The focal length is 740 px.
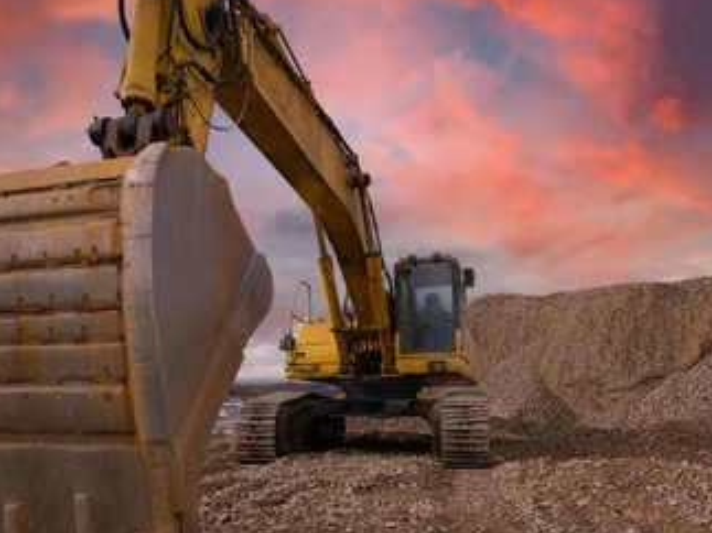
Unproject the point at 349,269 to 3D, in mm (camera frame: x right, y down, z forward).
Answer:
(-124, 54, 11470)

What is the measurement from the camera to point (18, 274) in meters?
3.42

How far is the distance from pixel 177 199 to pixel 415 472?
6812mm

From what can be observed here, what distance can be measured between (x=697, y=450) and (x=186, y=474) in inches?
532

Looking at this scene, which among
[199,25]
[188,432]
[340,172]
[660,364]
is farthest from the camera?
[660,364]

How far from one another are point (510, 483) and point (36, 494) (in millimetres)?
6733

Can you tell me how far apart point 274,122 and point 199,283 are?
457cm

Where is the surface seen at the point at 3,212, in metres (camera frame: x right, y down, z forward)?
(-1.75, -0.27, 3.56)

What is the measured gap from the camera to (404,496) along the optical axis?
770 cm

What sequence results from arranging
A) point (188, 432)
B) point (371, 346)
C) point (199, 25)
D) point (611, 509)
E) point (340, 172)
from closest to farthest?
point (188, 432) → point (199, 25) → point (611, 509) → point (340, 172) → point (371, 346)

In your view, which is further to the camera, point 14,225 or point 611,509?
point 611,509

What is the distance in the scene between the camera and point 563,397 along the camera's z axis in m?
27.3

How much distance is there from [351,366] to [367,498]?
498 cm

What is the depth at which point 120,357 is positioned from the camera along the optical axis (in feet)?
10.6

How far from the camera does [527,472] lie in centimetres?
970

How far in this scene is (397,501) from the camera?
24.2 ft

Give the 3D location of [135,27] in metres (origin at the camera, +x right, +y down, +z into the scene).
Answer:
(-1.53, -1.66, 5.07)

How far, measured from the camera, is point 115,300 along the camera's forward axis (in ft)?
10.6

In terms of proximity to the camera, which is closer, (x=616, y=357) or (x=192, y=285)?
(x=192, y=285)

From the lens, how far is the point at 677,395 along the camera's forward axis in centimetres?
2196

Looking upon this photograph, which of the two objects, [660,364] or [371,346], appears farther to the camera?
[660,364]

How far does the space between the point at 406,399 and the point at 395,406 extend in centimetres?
28

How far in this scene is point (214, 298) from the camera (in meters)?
3.77
